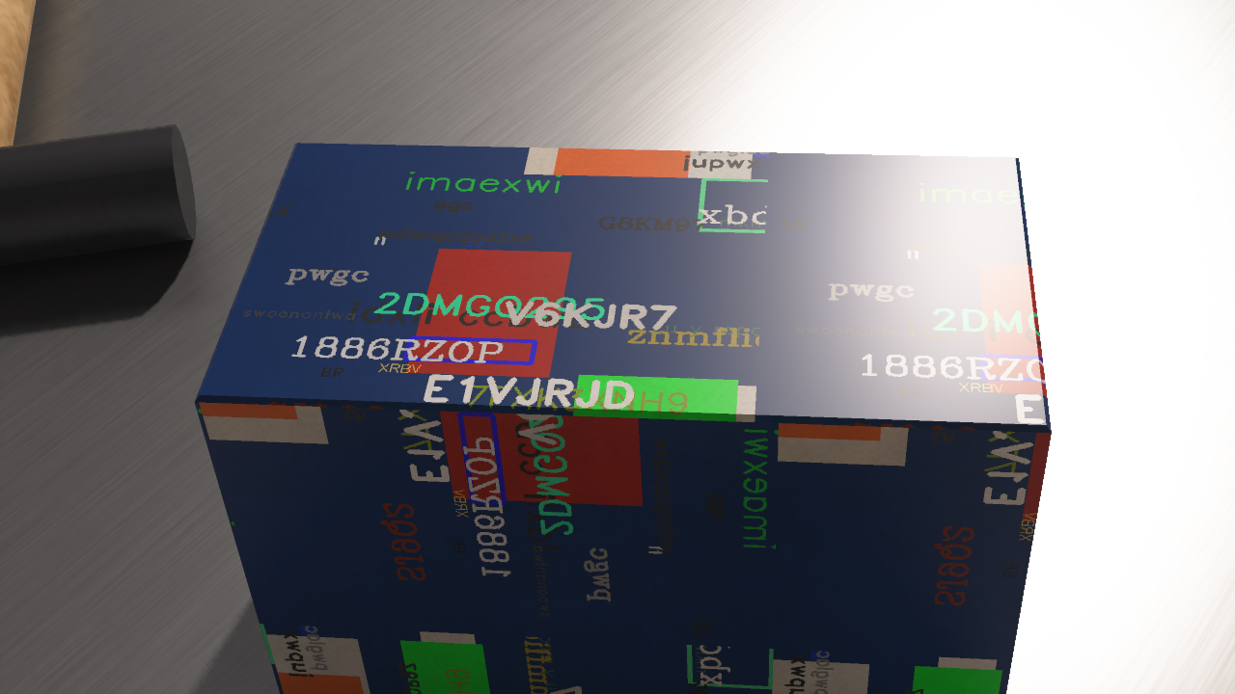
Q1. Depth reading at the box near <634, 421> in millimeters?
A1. 258 mm or so.

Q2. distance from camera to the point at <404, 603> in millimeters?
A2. Its depth is about 293 mm.

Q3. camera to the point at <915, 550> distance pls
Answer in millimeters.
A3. About 272 mm from the camera.

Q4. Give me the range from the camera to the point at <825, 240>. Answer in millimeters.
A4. Depth: 285 mm.

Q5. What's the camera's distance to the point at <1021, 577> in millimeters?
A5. About 273 mm.

